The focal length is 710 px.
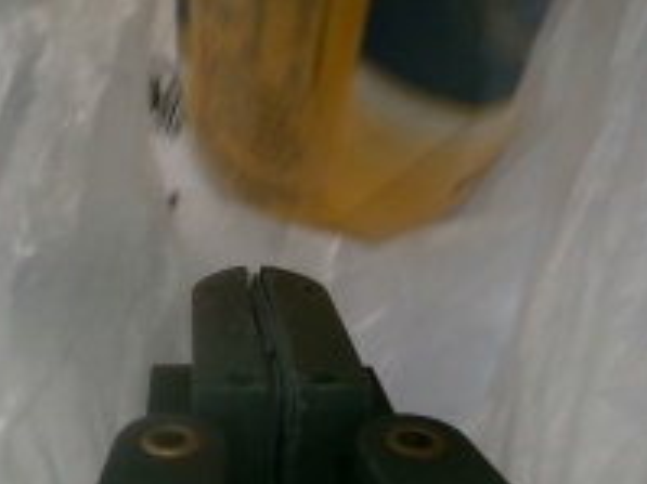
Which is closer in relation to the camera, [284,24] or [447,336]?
[284,24]

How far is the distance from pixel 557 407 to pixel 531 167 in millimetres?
45

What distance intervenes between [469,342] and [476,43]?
0.05 meters

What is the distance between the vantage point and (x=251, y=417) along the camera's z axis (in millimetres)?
78

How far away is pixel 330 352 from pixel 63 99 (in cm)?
7.6

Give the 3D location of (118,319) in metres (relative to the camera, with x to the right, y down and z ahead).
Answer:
(-0.033, 0.013, 0.111)

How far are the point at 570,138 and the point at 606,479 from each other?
63 millimetres

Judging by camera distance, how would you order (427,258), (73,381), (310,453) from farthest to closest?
1. (427,258)
2. (73,381)
3. (310,453)

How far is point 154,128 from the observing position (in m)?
0.12

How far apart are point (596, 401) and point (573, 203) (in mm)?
37

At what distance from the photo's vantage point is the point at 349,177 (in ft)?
0.34

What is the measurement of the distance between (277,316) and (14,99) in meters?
0.07

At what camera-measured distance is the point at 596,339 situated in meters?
0.12

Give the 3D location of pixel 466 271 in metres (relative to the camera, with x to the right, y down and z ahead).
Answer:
(0.024, 0.005, 0.128)

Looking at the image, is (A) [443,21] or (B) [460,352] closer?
(A) [443,21]

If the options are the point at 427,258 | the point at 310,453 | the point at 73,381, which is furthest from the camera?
the point at 427,258

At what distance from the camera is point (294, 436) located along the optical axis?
78mm

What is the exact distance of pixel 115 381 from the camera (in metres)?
0.11

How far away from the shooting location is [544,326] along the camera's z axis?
0.12 metres

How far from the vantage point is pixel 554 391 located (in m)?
0.12

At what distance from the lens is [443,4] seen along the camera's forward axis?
3.22 inches

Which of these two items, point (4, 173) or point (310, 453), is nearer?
point (310, 453)

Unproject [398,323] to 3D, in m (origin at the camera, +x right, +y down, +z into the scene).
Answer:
(0.012, 0.014, 0.123)
